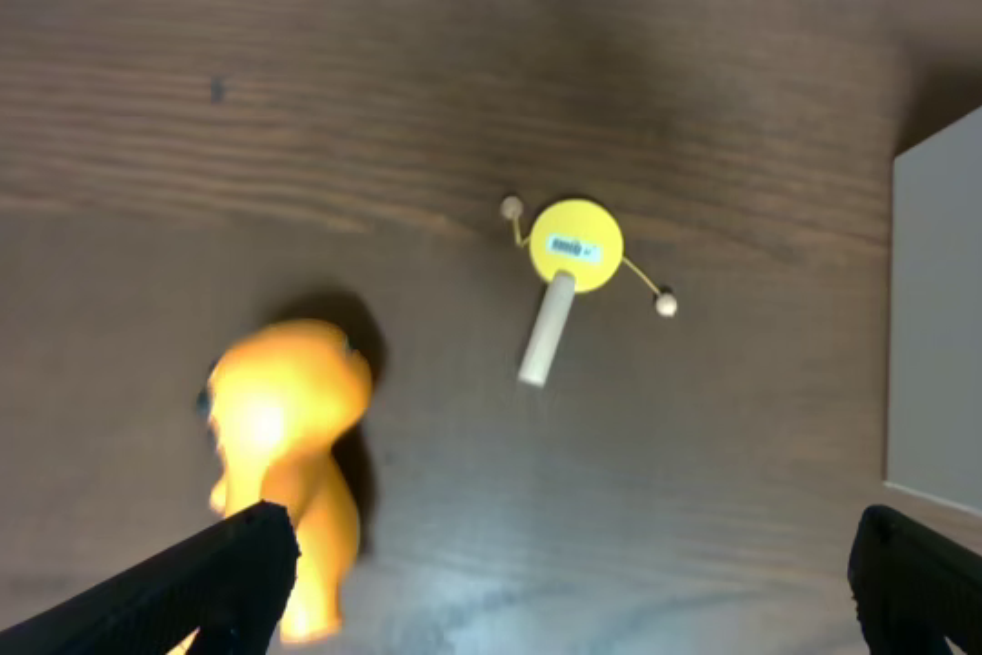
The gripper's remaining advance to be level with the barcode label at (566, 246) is 9.1in.
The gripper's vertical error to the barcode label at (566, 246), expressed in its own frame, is 1.1in down.
